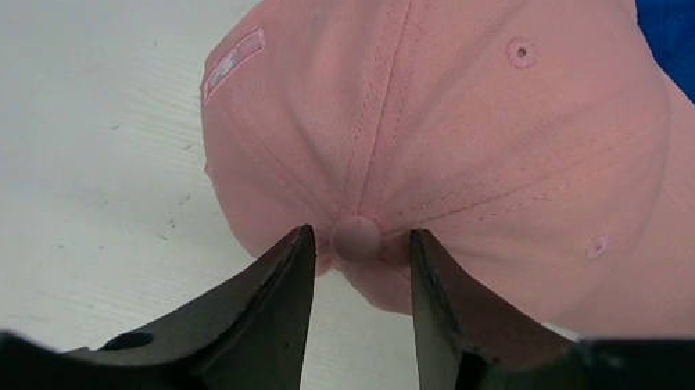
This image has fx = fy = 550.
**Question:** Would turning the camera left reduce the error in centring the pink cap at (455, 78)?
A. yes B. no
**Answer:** B

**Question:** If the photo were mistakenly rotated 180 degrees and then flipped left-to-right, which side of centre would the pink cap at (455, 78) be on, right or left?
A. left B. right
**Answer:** B

